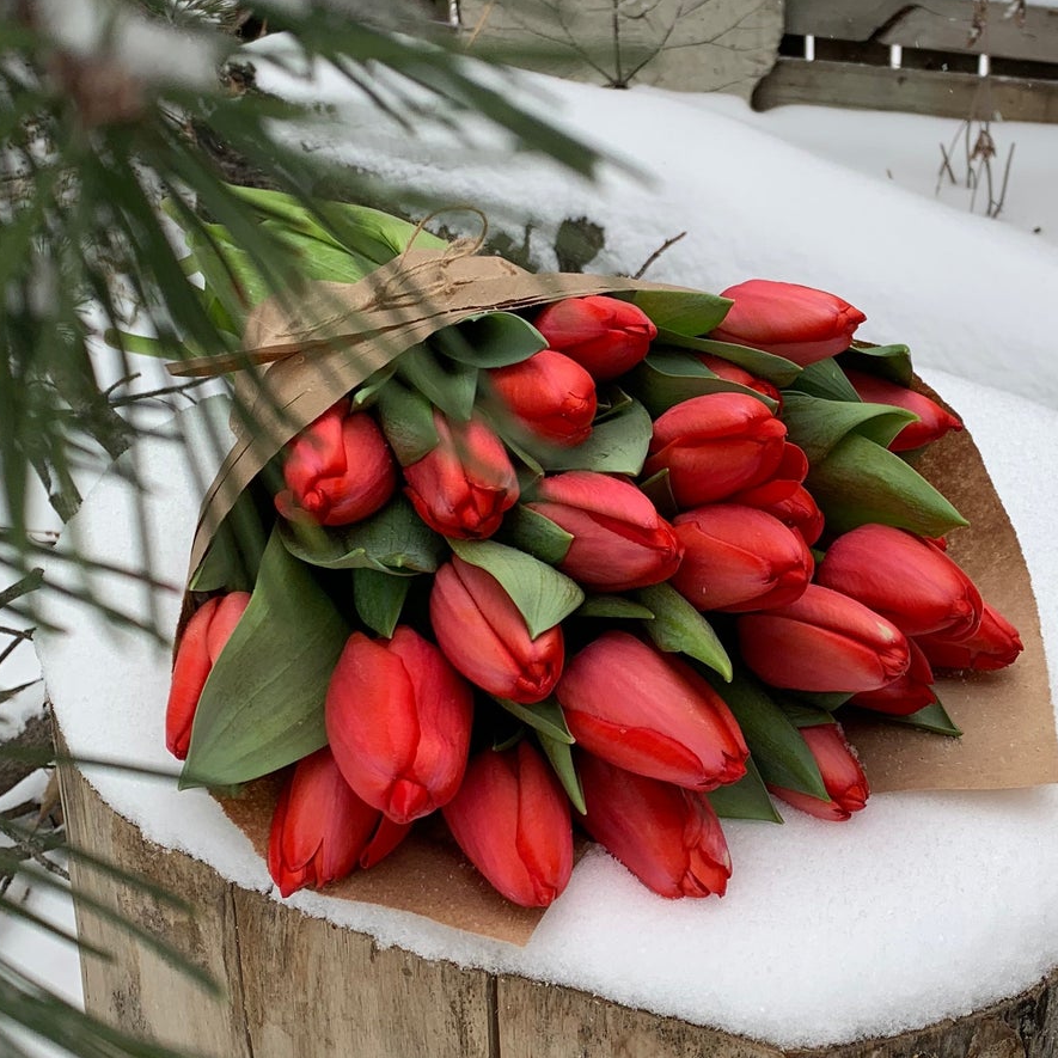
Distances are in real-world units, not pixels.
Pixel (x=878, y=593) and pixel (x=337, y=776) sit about 17.3 cm from each other.
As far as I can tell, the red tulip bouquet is 72.0 cm from the camera.
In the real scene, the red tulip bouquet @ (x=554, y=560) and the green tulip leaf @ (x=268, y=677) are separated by 8.9 cm, point to point.
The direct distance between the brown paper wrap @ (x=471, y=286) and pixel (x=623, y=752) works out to 15.5 cm.
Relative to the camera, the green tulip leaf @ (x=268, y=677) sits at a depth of 71.4 cm.
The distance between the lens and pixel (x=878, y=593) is 75.4 cm.
